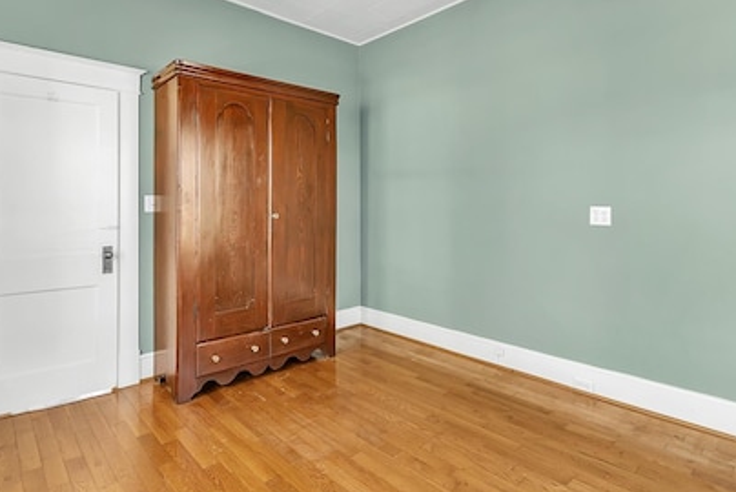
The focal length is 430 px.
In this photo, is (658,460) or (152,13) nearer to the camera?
(658,460)

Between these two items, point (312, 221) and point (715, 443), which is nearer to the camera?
point (715, 443)

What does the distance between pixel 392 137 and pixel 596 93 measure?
5.79 feet

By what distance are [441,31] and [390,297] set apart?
245cm

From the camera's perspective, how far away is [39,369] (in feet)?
8.40

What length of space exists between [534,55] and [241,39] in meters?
2.29

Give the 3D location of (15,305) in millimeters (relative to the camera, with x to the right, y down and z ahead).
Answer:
(-2082, 334, 2441)

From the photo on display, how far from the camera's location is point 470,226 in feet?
11.6

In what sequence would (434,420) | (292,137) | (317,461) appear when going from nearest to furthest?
(317,461)
(434,420)
(292,137)

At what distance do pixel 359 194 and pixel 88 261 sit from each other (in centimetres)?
253

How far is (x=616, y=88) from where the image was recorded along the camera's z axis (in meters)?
2.74

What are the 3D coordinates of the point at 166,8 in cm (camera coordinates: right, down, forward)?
(-149, -176, 290)

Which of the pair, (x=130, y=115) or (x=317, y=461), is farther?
(x=130, y=115)

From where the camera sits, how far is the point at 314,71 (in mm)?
3922

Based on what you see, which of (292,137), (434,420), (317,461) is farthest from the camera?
(292,137)

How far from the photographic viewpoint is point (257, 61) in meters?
3.47

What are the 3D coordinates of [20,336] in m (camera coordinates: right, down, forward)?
(-2.06, 0.52, 2.48)

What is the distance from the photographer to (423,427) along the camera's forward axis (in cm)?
257

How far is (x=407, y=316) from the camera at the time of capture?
4081mm

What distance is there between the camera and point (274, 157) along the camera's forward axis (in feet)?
10.0

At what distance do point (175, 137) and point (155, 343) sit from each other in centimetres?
147

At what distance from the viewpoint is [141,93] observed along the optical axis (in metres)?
2.80

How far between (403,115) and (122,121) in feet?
7.73
